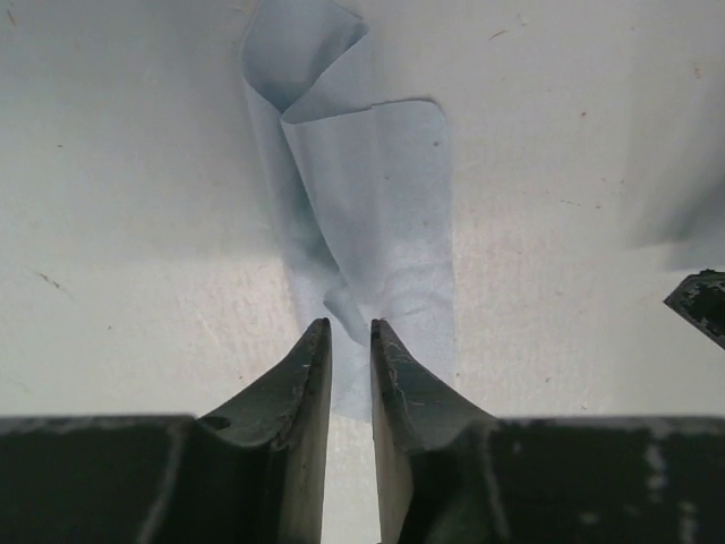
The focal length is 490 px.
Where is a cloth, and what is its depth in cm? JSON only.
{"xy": [372, 193], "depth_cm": 16.1}
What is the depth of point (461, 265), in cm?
18.2
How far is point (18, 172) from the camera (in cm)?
14.9
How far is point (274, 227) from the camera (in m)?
0.167
